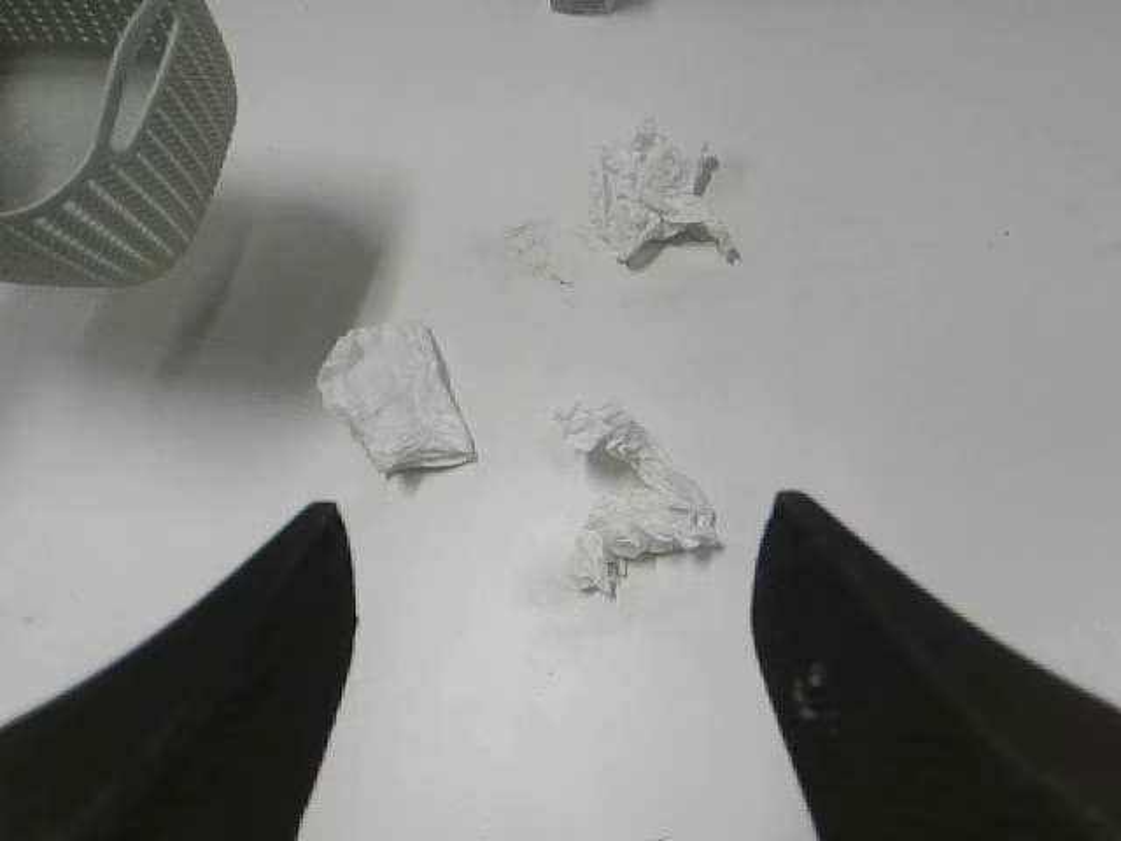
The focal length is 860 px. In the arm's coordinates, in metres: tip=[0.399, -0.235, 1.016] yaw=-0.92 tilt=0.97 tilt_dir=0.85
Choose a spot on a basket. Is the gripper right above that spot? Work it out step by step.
Basket: pixel (118, 219)
Going straight down, the gripper lands at: (716, 759)
Error right in the picture ~ -0.175 m
Error up in the picture ~ 0.165 m
Picture right, in the arm's axes = (cos(yaw), sin(yaw)) = (cos(-0.92), sin(-0.92)) = (0.606, -0.796)
Picture up, in the arm's axes = (-sin(yaw), cos(yaw)) = (0.796, 0.606)
Move = error right * picture right + error up * picture up = -0.175 * (0.606, -0.796) + 0.165 * (0.796, 0.606) = (0.025, 0.239) m
Goal = tip + move = (0.399, -0.235) + (0.025, 0.239) = (0.424, 0.004) m
Distance to move = sqrt(0.025**2 + 0.239**2) = 0.240 m
Lined up (within 0.02 m)? 0.240 >= 0.02, so no
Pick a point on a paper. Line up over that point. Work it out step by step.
Paper: pixel (382, 377)
Going straight down, the gripper lands at: (716, 759)
Error right in the picture ~ -0.133 m
Error up in the picture ~ 0.164 m
Picture right, in the arm's axes = (cos(yaw), sin(yaw)) = (cos(-0.92), sin(-0.92)) = (0.606, -0.796)
Picture up, in the arm's axes = (-sin(yaw), cos(yaw)) = (0.796, 0.606)
Move = error right * picture right + error up * picture up = -0.133 * (0.606, -0.796) + 0.164 * (0.796, 0.606) = (0.050, 0.205) m
Goal = tip + move = (0.399, -0.235) + (0.050, 0.205) = (0.449, -0.030) m
Distance to move = sqrt(0.050**2 + 0.205**2) = 0.211 m
Lined up before the move (within 0.02 m)? 0.211 >= 0.02, so no
